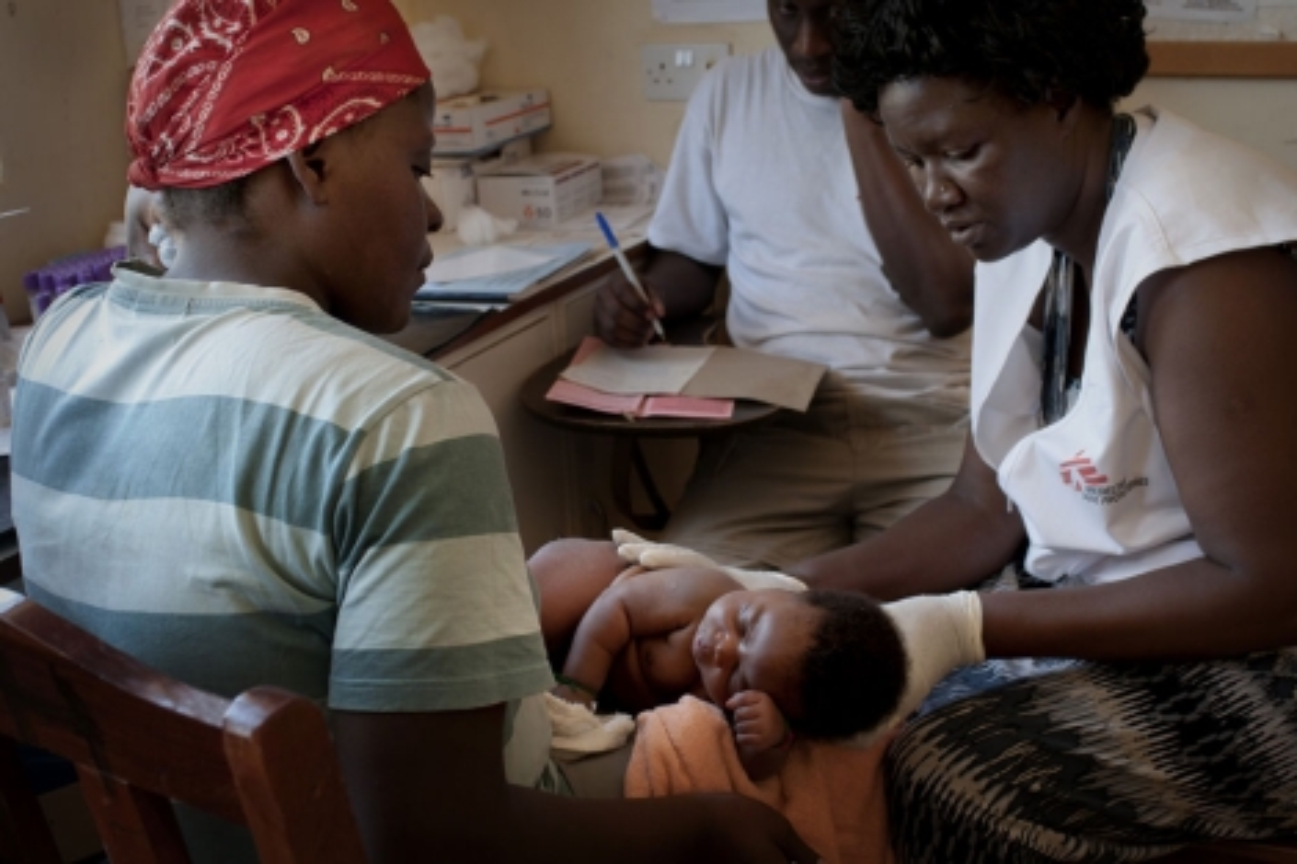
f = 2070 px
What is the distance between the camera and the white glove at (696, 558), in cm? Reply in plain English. The white glove at (696, 558) lies at roughly 207 centimeters from the camera.
